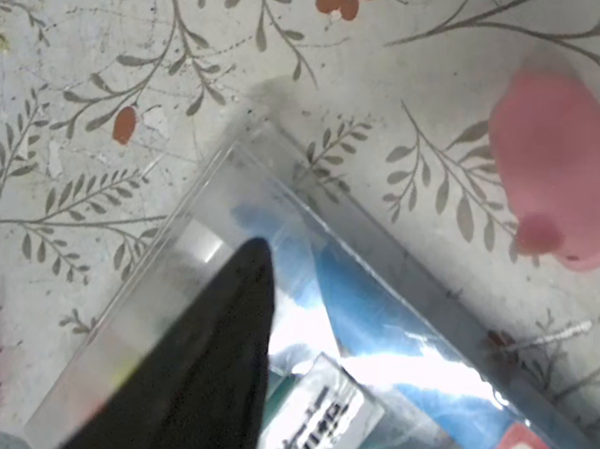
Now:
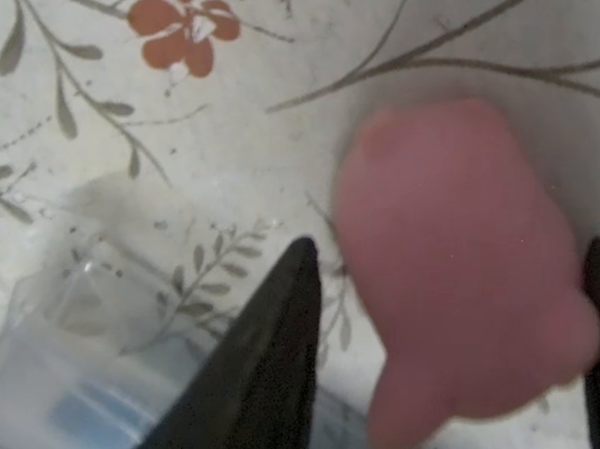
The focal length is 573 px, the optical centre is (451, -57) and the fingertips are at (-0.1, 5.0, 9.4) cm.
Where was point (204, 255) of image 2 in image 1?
[330, 136]
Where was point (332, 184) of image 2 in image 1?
[418, 96]
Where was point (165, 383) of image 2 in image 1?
[299, 223]
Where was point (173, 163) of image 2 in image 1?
[321, 73]
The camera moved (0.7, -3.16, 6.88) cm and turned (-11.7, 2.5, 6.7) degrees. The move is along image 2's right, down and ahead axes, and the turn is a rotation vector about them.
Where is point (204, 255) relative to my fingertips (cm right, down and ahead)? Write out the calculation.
In image 1: (330, 136)
Lens distortion: small
Corrected for the turn = (330, 136) rotated by (11.7, -2.5, -6.7) degrees = (326, 27)
Parallax in y = 27 − 255 = -228 px
Pixels from centre = 27 − (-57) = 84 px
Depth = (focal length × move down − pixels from centre × move ahead) / parallax = (573 × (-3.16) − 84 × 6.88) / (-228) = (-1810.68 − 577.92) / (-228) = -2388.6 / (-228) = 10.5 cm
Right of the camera ≈ -4.5 cm
Down from the camera ≈ 5.4 cm
From the fingertips = (right, down, depth) − fingertips = (-4.5, 5.4, 10.5) − (-0.1, 5.0, 9.4) = (-4.4, 0.4, 1.1) cm
Between the fingers? maybe
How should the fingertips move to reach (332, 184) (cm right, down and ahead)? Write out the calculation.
In image 1: (418, 96)
Lens distortion: small
Corrected for the turn = (418, 96) rotated by (11.7, -2.5, -6.7) degrees = (405, -20)
Parallax in y = -20 − 184 = -204 px
Pixels from centre = -20 − (-57) = 37 px
Depth = (focal length × move down − pixels from centre × move ahead) / parallax = (573 × (-3.16) − 37 × 6.88) / (-204) = (-1810.68 − 254.56) / (-204) = -2065.24 / (-204) = 10.1 cm
Right of the camera ≈ -2.1 cm
Down from the camera ≈ 4.0 cm
From the fingertips = (right, down, depth) − fingertips = (-2.1, 4.0, 10.1) − (-0.1, 5.0, 9.4) = (-2.0, -1.0, 0.7) cm
Between the fingers? maybe
